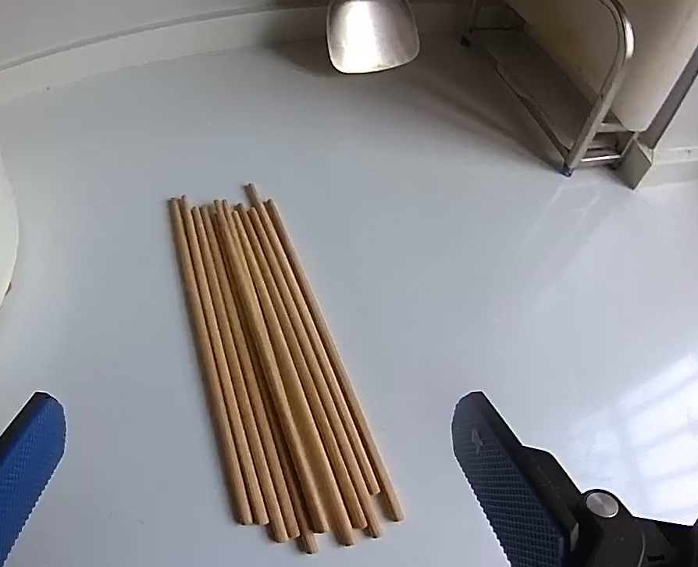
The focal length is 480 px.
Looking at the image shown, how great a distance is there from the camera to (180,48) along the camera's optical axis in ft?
1.406

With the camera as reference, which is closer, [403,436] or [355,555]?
[355,555]

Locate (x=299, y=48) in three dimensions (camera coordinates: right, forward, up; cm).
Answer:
(-4.4, 45.8, 24.4)

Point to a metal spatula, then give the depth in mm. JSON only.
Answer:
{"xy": [370, 18], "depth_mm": 392}

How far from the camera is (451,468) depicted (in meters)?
0.269

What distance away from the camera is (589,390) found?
0.304 m

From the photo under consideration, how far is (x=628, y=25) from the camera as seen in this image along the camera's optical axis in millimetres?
284

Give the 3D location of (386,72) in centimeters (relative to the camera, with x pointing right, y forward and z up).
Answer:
(4.4, 45.0, 21.0)

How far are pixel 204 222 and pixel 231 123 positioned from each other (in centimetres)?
11.2

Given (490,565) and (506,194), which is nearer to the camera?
(490,565)

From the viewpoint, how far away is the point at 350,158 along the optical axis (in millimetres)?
381

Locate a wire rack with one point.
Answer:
(561, 57)

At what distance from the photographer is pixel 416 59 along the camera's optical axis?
469 millimetres

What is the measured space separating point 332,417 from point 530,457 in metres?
0.195

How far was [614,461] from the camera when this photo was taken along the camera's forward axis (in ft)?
0.917

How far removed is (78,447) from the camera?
0.242 meters

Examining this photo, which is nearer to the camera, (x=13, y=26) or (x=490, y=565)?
(x=490, y=565)

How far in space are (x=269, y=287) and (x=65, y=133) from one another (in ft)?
0.836

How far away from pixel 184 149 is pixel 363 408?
0.821 ft
